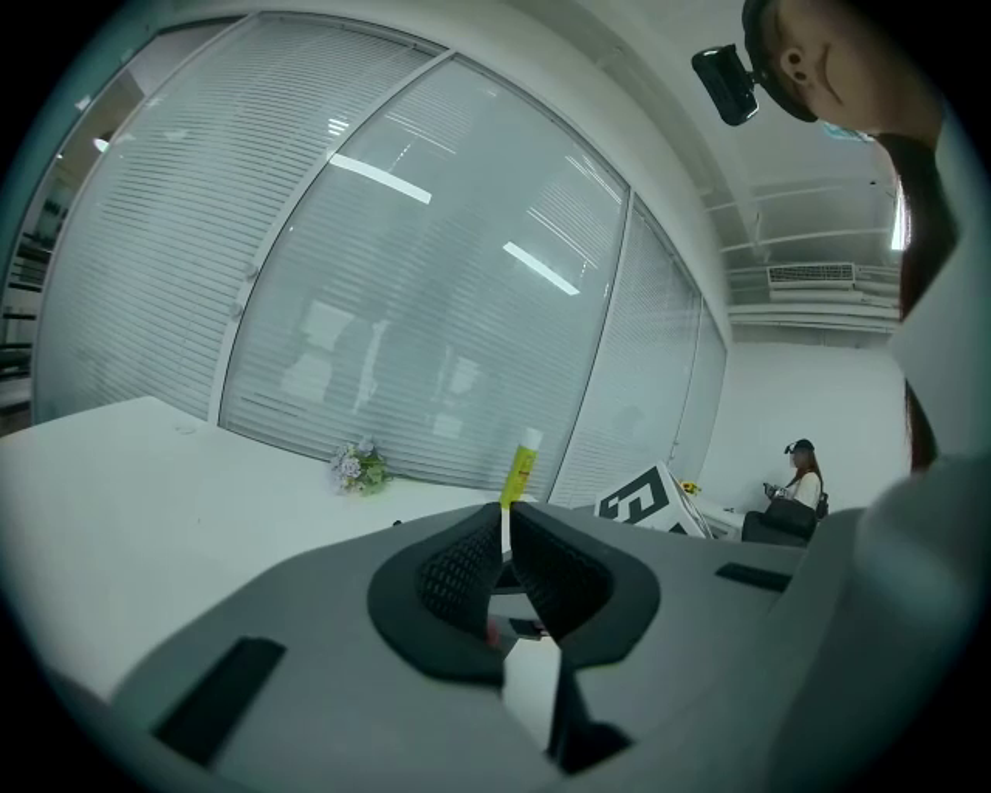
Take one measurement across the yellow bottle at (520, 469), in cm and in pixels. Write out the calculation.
Physical size ≈ 24.3 cm
Opposite edges: (506, 509), (535, 430)
Size in the image = sqrt((535 - 506)^2 + (509 - 430)^2) = 84 px
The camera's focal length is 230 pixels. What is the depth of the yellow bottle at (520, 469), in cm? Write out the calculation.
Distance = focal length * physical size / size in the image = 230 * 24.3 / 84 = 66.5 cm
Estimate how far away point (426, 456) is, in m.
0.627
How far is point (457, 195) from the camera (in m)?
0.560
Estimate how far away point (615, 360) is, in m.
0.949
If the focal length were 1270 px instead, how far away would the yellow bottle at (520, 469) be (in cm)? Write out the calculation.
Distance = focal length * physical size / size in the image = 1270 * 24.3 / 84 = 367.4 cm
